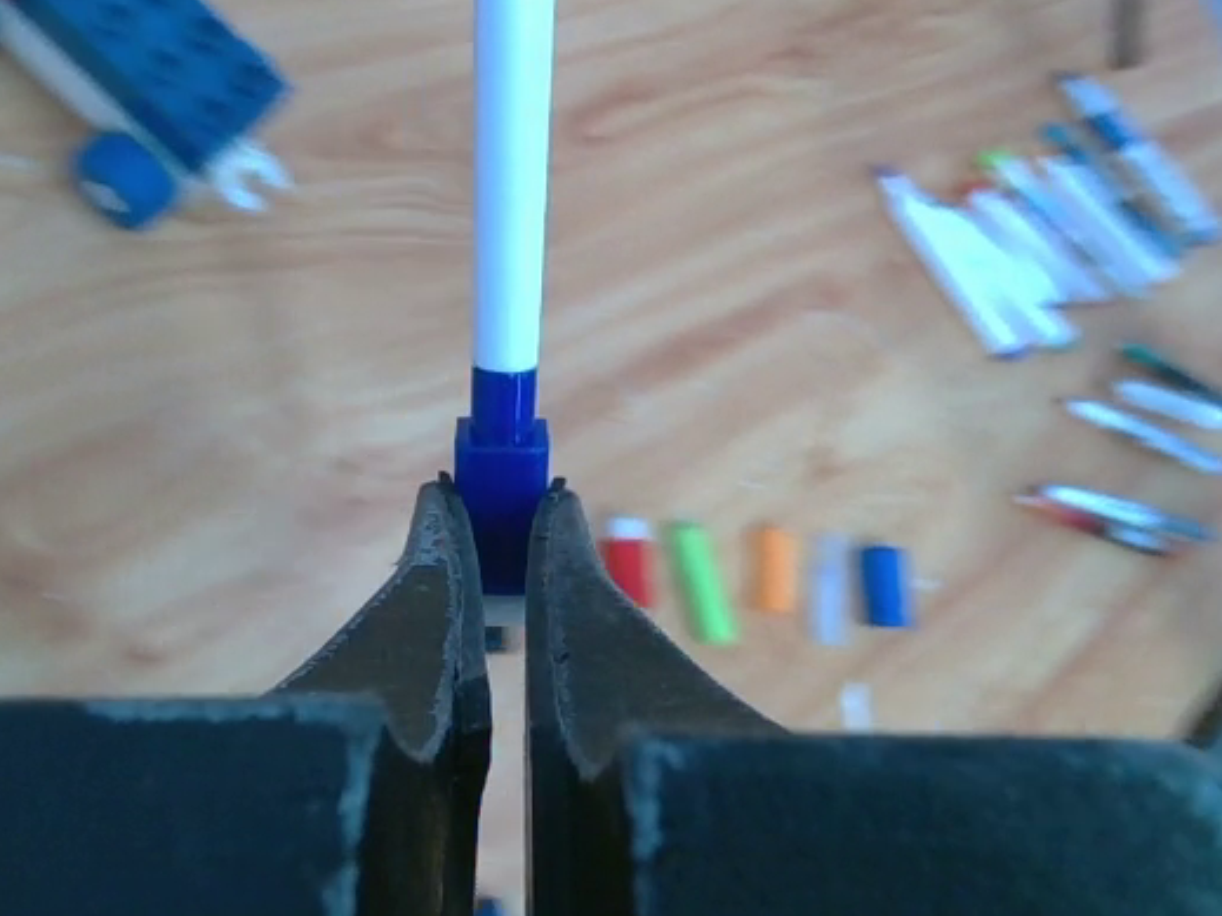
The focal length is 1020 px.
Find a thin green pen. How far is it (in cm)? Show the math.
Position in the image: (705, 594)
Endpoints: (684, 523), (720, 643)
Apparent size = √((720 - 684)² + (643 - 523)²) = 125 px
Actual size ≈ 4.3 cm
Depth = focal length · actual size / apparent size = 1020 · 4.3 / 125 = 35.1 cm
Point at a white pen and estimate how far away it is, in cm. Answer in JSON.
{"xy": [1100, 415], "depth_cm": 50.0}
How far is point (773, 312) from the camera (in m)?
0.412
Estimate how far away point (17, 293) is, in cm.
27.4
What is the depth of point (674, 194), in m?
0.400
